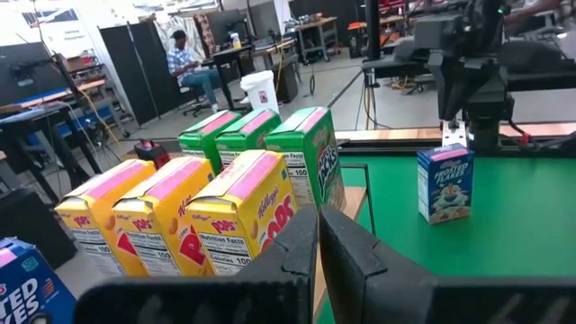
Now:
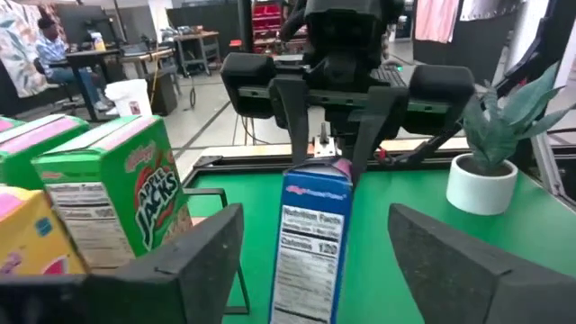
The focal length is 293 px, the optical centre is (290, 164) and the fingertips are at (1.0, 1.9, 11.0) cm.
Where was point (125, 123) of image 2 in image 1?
[309, 114]
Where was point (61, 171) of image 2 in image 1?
[279, 145]
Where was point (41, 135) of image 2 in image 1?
[258, 122]
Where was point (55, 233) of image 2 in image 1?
[287, 179]
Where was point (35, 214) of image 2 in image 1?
[281, 167]
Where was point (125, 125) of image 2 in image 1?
[310, 115]
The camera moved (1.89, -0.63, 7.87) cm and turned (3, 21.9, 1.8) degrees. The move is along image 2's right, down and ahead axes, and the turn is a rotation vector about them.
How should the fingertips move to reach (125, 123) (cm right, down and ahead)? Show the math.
Match in image 1: (309, 114)
Lens distortion: small
Without the rotation = (309, 114) rotated by (-3, -21.9, -1.8) degrees = (193, 129)
Shift in x = 193 − 125 = 68 px
Pixels from centre = 193 − 290 = -97 px
Depth = (focal length × move right − pixels from centre × move ahead) ÷ shift = (293 × 1.89 − (-97) × 7.87) ÷ 68 = (553.77 − (-763.39)) ÷ 68 = 1317.16 ÷ 68 = 19.4 cm
Right of the camera ≈ -11.1 cm
Down from the camera ≈ -2.8 cm
From the fingertips = (right, down, depth) − fingertips = (-11.1, -2.8, 19.4) − (1.0, 1.9, 11.0) = (-12.1, -4.7, 8.4) cm
Is that point where the fingertips would close? no
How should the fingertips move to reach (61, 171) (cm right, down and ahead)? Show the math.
Match in image 1: (279, 145)
Lens distortion: small
Without the rotation = (279, 145) rotated by (-3, -21.9, -1.8) degrees = (159, 162)
Shift in x = 159 − 61 = 98 px
Pixels from centre = 159 − 290 = -131 px
Depth = (focal length × move right − pixels from centre × move ahead) ÷ shift = (293 × 1.89 − (-131) × 7.87) ÷ 98 = (553.77 − (-1030.97)) ÷ 98 = 1584.74 ÷ 98 = 16.2 cm
Right of the camera ≈ -12.9 cm
Down from the camera ≈ 0.4 cm
From the fingertips = (right, down, depth) − fingertips = (-12.9, 0.4, 16.2) − (1.0, 1.9, 11.0) = (-13.9, -1.5, 5.2) cm
Is that point where the fingertips would close? no
